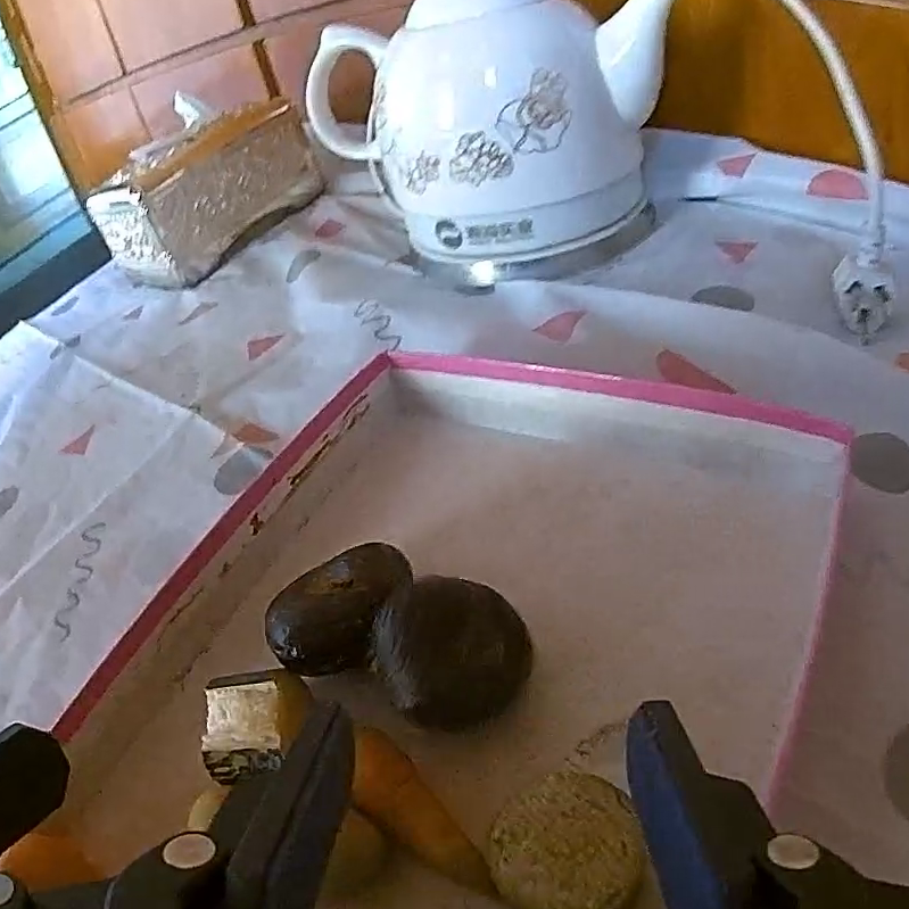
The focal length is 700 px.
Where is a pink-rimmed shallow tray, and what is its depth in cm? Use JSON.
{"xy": [659, 528], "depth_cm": 22.5}
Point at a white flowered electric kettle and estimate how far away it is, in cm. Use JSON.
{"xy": [501, 138], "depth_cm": 30.5}
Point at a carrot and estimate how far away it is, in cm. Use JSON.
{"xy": [393, 795], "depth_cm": 16.3}
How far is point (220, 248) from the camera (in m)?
0.49
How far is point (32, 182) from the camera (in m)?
2.93
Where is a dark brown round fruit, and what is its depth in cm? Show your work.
Pixel: (449, 651)
Edges: (416, 581), (486, 720)
Size in pixels = √((486 - 416)² + (720 - 581)²) = 156 px
Real size ≈ 4.1 cm
Distance = focal length · real size / size in pixels = 700 · 4.1 / 156 = 18.4 cm
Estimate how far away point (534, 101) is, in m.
0.29
